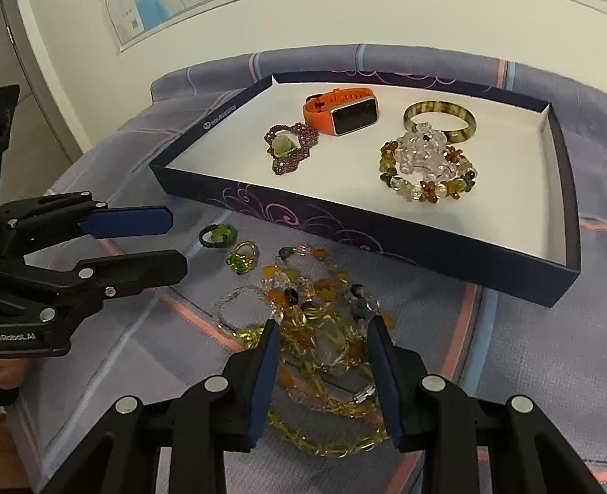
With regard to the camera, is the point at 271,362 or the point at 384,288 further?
the point at 384,288

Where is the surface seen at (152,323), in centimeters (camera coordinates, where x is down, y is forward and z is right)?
(4.4, 15.8, -8.9)

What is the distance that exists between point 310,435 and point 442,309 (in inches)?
3.16

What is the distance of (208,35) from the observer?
0.408m

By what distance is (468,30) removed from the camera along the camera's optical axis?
0.226 m

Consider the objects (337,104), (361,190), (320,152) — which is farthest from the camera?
(337,104)

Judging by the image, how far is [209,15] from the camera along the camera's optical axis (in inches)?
14.70

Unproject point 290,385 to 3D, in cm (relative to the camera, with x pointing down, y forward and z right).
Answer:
(5.9, 11.9, -0.6)

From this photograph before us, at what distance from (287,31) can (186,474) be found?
454 mm

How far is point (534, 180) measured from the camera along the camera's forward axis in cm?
16.0

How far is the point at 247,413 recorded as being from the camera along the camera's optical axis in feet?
0.227

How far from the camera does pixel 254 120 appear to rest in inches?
11.42

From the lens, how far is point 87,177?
33.8 cm

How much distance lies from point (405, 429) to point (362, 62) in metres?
0.361

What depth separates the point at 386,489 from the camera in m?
0.082

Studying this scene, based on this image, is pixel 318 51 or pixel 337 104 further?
pixel 318 51

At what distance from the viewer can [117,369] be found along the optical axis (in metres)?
0.142

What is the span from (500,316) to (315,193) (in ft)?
0.437

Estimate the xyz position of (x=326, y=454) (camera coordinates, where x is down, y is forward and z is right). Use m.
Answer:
(0.080, 0.097, 0.008)

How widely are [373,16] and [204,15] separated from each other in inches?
11.53

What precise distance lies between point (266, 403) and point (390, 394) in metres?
0.036

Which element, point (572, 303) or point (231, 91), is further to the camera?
point (231, 91)

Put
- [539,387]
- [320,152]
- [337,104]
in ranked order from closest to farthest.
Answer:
1. [539,387]
2. [320,152]
3. [337,104]
